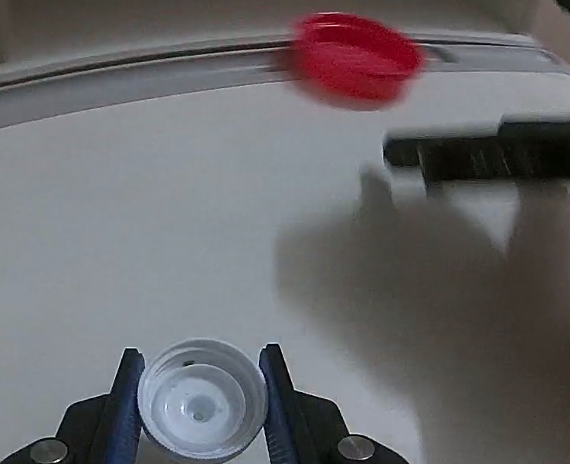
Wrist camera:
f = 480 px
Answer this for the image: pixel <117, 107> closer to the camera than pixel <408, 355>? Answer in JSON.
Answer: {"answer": false}
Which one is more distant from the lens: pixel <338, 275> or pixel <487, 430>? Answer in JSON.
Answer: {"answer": "pixel <338, 275>"}
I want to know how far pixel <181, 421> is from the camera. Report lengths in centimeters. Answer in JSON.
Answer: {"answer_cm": 9.8}
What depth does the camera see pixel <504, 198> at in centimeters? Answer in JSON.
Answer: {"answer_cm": 23.8}
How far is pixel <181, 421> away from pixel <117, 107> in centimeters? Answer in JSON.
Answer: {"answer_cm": 17.9}
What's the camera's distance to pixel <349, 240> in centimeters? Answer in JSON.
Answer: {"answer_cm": 19.7}
